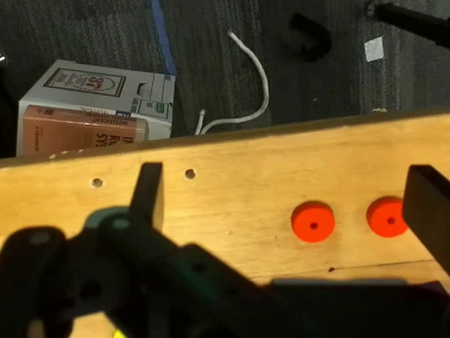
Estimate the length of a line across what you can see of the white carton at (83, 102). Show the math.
Physical size ≈ 38.9 cm
Edges: (18, 110), (173, 92)
Size in the image = √((173 − 18)² + (110 − 92)²) = 156 px
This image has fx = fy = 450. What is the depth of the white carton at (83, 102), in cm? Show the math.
Distance from the camera = focal length × physical size / size in the image = 450 × 38.9 / 156 = 112.2 cm
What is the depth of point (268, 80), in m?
1.319
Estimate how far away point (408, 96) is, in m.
1.345
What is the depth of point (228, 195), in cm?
39.7
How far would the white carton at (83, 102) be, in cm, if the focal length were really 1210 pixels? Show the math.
Distance from the camera = focal length × physical size / size in the image = 1210 × 38.9 / 156 = 301.7 cm
